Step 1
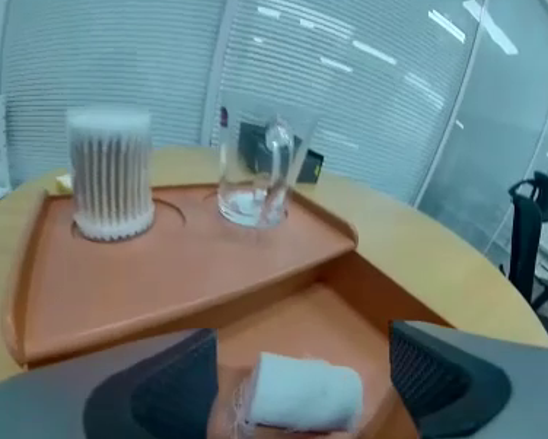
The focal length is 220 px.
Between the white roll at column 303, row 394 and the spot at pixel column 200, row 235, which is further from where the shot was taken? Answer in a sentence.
The spot at pixel column 200, row 235 is the farther one.
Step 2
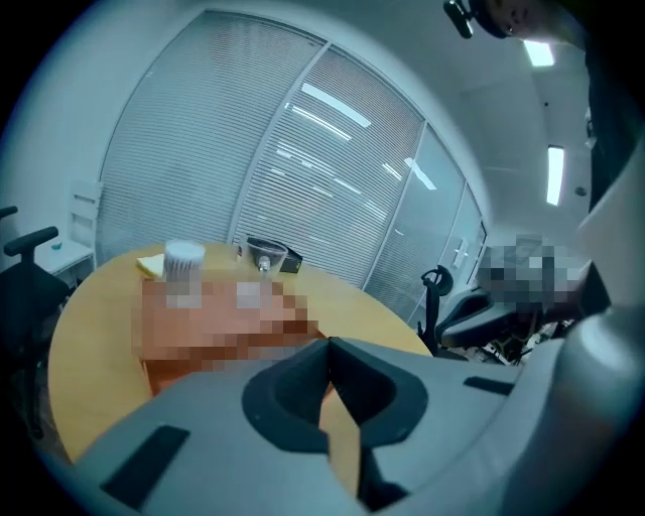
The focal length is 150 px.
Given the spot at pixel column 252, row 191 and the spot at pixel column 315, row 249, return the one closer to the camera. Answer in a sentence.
The spot at pixel column 252, row 191 sits closer.
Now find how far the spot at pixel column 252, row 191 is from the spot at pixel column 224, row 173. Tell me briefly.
19.3 centimetres or so.
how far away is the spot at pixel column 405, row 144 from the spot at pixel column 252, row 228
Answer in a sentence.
I'd say 137.2 centimetres.
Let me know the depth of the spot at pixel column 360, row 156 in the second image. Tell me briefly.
92.8 centimetres, roughly.
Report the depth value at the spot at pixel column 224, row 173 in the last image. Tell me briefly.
Maybe 68.5 centimetres.
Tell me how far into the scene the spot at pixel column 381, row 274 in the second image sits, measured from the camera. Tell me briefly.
Estimated at 134.5 centimetres.
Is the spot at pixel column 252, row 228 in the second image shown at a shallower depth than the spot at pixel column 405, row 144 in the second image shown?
yep
